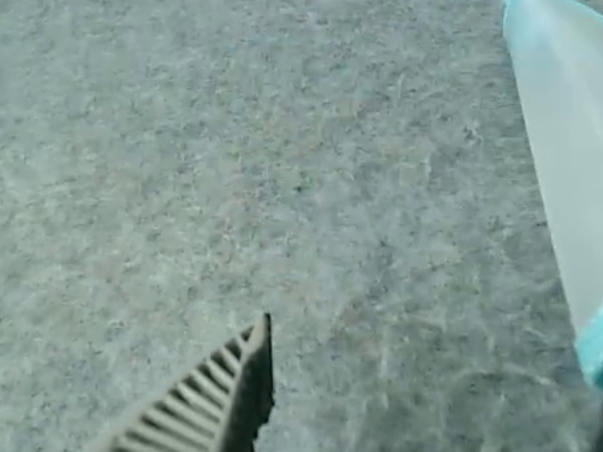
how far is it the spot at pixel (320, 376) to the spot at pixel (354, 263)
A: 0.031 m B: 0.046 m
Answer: B
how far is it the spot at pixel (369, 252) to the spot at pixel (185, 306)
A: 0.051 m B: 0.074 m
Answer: B
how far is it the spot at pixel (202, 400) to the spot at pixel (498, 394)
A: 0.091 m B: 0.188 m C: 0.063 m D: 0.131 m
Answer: D
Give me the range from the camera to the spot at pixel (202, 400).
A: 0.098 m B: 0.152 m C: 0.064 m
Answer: A
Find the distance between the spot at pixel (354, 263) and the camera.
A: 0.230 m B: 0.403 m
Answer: A
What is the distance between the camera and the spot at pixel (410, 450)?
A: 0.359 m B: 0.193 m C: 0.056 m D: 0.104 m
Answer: B
